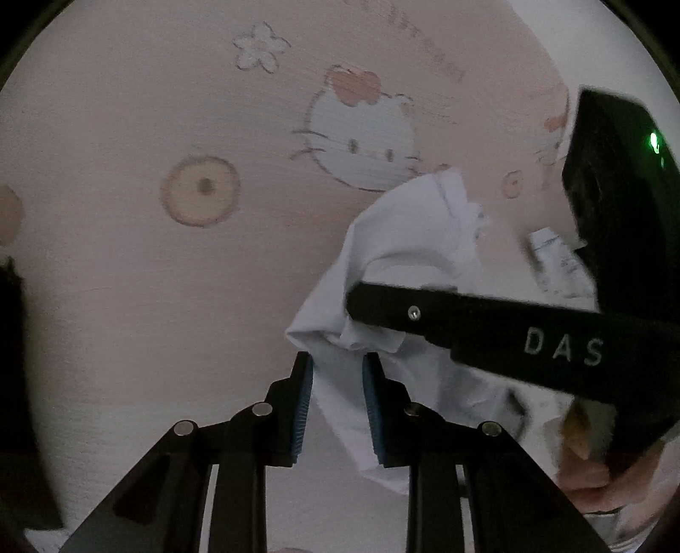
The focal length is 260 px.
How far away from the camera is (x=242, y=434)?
2.37 inches

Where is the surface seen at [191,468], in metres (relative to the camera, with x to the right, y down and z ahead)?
(-0.038, 0.048, 0.048)

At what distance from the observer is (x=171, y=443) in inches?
2.12

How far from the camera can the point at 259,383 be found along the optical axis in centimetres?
18.7

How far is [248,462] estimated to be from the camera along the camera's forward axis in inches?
1.98

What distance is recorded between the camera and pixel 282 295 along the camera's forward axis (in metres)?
0.212

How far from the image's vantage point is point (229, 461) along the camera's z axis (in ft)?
0.162

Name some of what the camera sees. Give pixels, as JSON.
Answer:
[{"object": "pink cartoon-cat bedsheet", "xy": [128, 277]}, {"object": "patterned cloth", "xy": [557, 268]}, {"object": "white garment", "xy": [408, 238]}]

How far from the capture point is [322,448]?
7.48 inches

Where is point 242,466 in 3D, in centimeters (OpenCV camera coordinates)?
(-2.3, 4.3, 4.9)

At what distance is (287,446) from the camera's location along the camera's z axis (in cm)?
6.1
